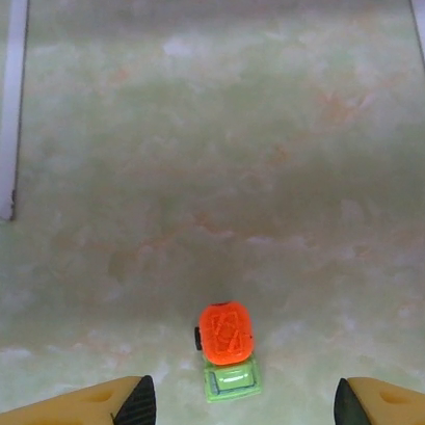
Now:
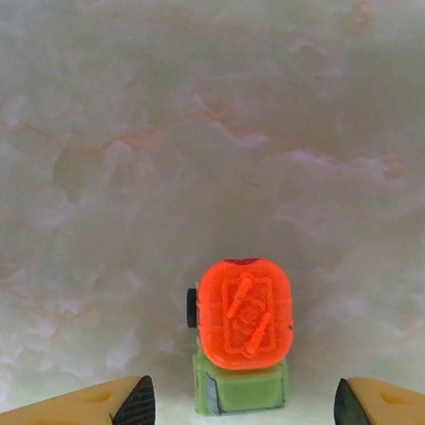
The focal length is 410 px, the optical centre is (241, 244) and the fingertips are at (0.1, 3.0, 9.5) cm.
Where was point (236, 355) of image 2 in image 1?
[222, 355]
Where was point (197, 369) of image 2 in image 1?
[205, 372]
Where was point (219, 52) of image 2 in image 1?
[199, 185]
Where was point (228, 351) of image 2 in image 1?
[218, 353]
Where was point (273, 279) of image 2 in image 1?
[238, 311]
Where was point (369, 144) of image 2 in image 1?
[295, 228]
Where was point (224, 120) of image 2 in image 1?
[206, 224]
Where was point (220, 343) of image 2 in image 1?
[213, 349]
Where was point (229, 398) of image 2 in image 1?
[222, 382]
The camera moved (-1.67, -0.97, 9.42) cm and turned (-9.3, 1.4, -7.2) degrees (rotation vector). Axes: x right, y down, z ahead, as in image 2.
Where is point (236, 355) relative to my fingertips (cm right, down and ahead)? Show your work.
Match in image 1: (222, 355)
Lens distortion: small
Corrected for the turn = (222, 355) rotated by (9.3, -1.4, 7.2) degrees = (203, 283)
Disparity in y = 283 - 355 = -72 px
Pixels from centre = 283 - 244 = 39 px
Depth = (focal length * move down - pixels from centre * move ahead) / disparity = (410 * (-0.97) - 39 * 9.42) / (-72) = (-397.7 - 367.38) / (-72) = -765.08 / (-72) = 10.6 cm
Right of the camera = (x - centre x) * depth / focal length = (236 - 241) * 10.6 / 410 = -0.1 cm
Down from the camera = (y - centre y) * depth / focal length = (355 - 244) * 10.6 / 410 = 2.9 cm
Offset = (right, down, depth) - fingertips = (-0.1, 2.9, 10.6) - (0.1, 3.0, 9.5) = (-0.2, -0.1, 1.1) cm
Would the fingertips close on that exact spot? maybe
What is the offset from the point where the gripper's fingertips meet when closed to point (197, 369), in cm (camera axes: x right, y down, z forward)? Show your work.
Match in image 1: (205, 372)
Lens distortion: small
Corrected for the turn = (205, 372) rotated by (9.3, -1.4, 7.2) degrees = (185, 296)
Disparity in y = 296 - 369 = -73 px
Pixels from centre = 296 - 244 = 52 px
Depth = (focal length * move down - pixels from centre * move ahead) / disparity = (410 * (-0.97) - 52 * 9.42) / (-73) = (-397.7 - 489.84) / (-73) = -887.54 / (-73) = 12.2 cm
Right of the camera = (x - centre x) * depth / focal length = (197 - 241) * 12.2 / 410 = -1.3 cm
Down from the camera = (y - centre y) * depth / focal length = (369 - 244) * 12.2 / 410 = 3.7 cm
Offset = (right, down, depth) - fingertips = (-1.3, 3.7, 12.2) - (0.1, 3.0, 9.5) = (-1.4, 0.7, 2.7) cm
Would the fingertips close on that exact spot? no
